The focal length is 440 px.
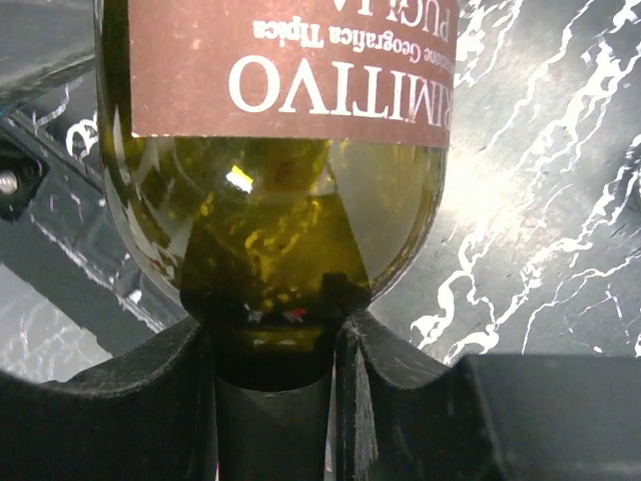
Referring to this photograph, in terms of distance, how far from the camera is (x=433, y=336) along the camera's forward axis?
0.365 m

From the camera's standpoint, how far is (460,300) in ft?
1.182

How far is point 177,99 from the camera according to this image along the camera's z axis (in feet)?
0.209

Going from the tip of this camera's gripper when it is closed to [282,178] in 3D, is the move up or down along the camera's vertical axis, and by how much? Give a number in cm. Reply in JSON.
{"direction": "up", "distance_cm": 2.9}

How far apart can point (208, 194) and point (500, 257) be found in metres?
0.329

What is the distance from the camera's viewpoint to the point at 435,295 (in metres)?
0.363

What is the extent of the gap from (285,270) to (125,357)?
0.128 ft

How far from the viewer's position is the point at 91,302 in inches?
15.86

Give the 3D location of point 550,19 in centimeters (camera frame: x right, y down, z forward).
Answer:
(17.5, -16.9, 33.6)

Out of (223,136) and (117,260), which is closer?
(223,136)

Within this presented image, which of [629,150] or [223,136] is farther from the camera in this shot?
[629,150]

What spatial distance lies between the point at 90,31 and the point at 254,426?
12.3cm

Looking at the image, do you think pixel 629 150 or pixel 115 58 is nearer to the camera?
pixel 115 58

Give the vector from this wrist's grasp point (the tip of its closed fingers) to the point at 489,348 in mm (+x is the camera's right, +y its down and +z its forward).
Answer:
(152, 70, 212)

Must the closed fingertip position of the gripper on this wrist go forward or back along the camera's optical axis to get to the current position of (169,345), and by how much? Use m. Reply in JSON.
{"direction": "back", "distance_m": 0.059}

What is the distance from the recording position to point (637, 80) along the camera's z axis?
1.090ft

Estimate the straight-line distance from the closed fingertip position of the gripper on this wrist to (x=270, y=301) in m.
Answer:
0.072

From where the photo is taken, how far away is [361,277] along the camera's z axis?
80 millimetres

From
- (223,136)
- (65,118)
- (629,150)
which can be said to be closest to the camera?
(223,136)

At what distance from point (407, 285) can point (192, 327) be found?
0.930 ft

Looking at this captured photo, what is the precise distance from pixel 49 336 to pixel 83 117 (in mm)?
213

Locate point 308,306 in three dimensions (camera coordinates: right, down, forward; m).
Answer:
(-0.002, 0.012, 0.079)

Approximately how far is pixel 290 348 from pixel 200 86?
0.050 m

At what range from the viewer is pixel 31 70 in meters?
0.120

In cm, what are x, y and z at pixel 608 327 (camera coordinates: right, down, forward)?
(22.7, 6.9, 34.8)

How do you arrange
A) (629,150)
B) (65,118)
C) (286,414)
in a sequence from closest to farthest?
(286,414)
(629,150)
(65,118)

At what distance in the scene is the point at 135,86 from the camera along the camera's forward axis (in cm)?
6.6
